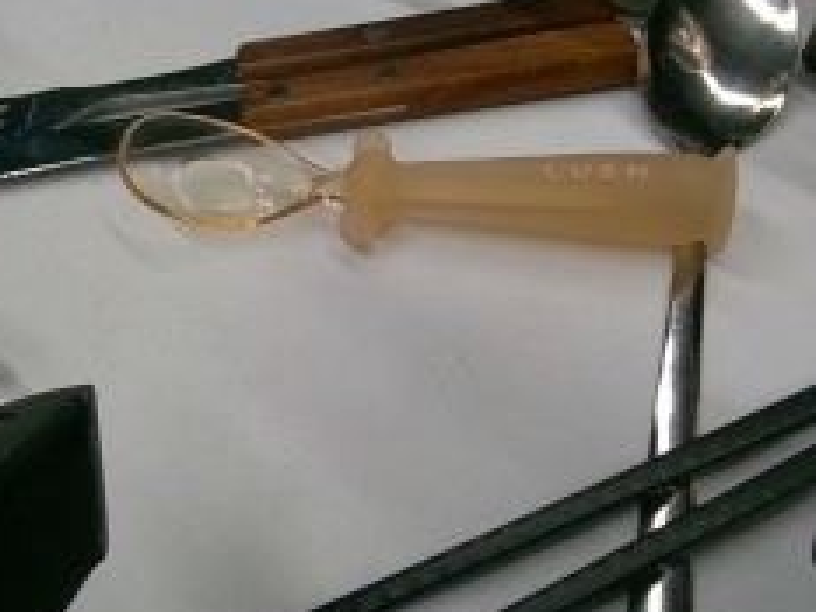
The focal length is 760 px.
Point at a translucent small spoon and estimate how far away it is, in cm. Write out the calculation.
Pixel: (208, 173)
Endpoints: (120, 169), (735, 212)
Size in pixels = sqrt((735 - 120)^2 + (212 - 169)^2) = 617 px
True size ≈ 13.9 cm
Distance = focal length * true size / size in pixels = 760 * 13.9 / 617 = 17.1 cm
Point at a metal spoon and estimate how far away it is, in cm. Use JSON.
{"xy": [719, 50], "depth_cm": 16.9}
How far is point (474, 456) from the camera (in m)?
0.133
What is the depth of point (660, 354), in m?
0.142
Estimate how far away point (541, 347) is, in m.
0.145
